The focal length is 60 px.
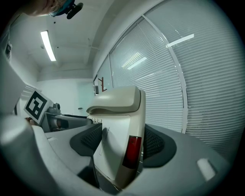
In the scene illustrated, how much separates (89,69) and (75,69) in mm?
812

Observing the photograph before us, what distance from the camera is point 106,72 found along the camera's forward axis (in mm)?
1532

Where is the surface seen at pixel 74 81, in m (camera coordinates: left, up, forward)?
(2.544, 0.799, 2.538)

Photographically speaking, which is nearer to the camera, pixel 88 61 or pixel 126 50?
pixel 126 50

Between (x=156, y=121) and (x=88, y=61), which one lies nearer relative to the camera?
(x=156, y=121)

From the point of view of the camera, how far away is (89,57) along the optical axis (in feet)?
8.207

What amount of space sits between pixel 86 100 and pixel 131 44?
10.090 ft

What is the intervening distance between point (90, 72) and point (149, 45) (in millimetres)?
3489

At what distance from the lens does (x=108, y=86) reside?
1466 millimetres

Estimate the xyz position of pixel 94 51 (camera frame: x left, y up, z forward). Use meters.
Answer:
(1.364, 2.187, 2.243)

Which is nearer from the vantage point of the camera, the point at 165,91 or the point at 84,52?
the point at 165,91

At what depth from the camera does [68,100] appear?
2278 millimetres

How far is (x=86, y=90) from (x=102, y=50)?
2.145 meters

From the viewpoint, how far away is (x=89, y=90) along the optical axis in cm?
294.8

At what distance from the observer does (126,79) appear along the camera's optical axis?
93.2 centimetres

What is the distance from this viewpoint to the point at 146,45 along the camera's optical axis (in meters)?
0.575

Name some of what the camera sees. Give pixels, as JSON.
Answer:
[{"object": "telephone", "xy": [118, 130]}]

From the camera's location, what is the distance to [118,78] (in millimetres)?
1106
